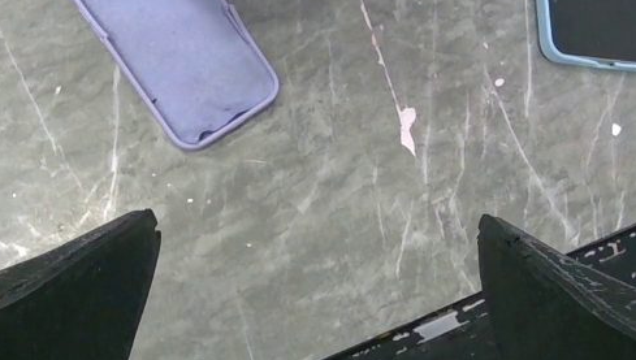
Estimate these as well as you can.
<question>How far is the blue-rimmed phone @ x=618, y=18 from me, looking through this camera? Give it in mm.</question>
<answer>425</answer>
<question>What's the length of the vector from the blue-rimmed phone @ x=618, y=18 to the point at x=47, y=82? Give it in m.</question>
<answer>0.410</answer>
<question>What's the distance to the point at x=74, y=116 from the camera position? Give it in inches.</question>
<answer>13.0</answer>
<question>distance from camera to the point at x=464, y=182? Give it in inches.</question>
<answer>15.3</answer>
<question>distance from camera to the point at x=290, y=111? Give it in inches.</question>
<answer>14.3</answer>
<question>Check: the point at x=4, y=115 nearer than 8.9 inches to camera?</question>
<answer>no</answer>
